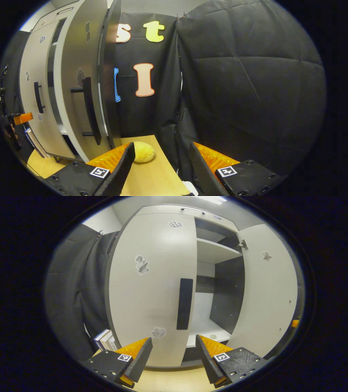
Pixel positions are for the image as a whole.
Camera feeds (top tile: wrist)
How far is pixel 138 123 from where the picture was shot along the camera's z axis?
87.9cm

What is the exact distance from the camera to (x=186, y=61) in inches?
31.50

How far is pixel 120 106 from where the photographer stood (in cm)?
77.7

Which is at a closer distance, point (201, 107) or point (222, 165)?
point (222, 165)

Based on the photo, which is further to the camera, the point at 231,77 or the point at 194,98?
the point at 194,98

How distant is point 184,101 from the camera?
922mm

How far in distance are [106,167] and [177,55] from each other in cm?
93.7

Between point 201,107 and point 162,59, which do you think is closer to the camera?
point 201,107

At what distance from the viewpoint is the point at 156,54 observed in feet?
2.705

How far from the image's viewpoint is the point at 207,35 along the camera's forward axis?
544mm

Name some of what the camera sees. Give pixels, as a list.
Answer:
- wooden table (147,185)

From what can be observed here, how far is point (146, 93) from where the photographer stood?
860mm

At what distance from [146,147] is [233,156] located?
0.522 meters

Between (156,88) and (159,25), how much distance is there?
655 mm

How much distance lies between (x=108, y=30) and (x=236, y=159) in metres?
0.880

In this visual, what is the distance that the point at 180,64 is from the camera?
0.871 meters

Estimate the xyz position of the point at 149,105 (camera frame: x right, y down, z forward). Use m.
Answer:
(-0.200, 0.073, 0.895)

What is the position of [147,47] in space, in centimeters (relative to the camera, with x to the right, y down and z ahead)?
(-20.1, -46.1, 78.3)
